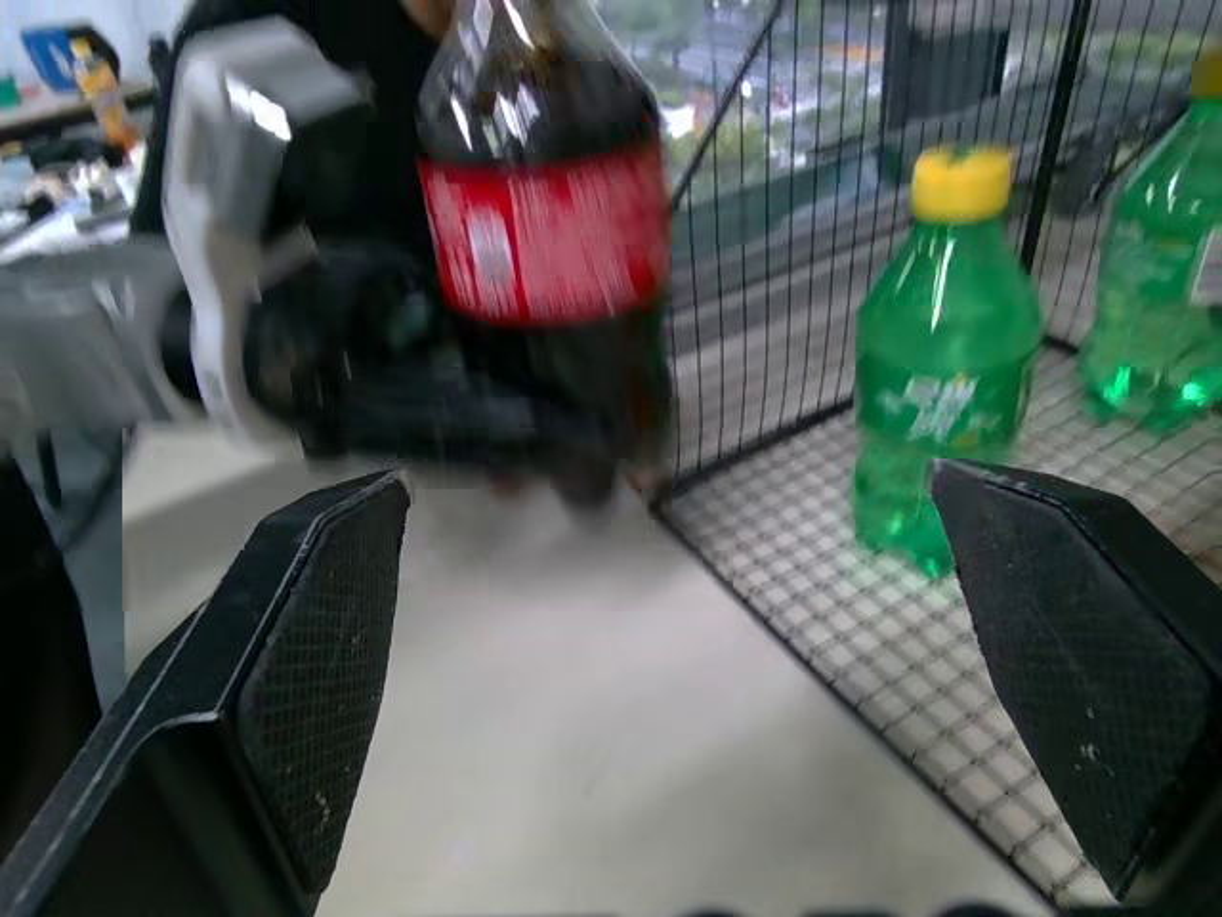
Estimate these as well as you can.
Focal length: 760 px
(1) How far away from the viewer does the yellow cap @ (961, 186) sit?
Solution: The yellow cap @ (961, 186) sits about 230 millimetres away.
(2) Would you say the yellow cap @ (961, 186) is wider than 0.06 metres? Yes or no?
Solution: No.
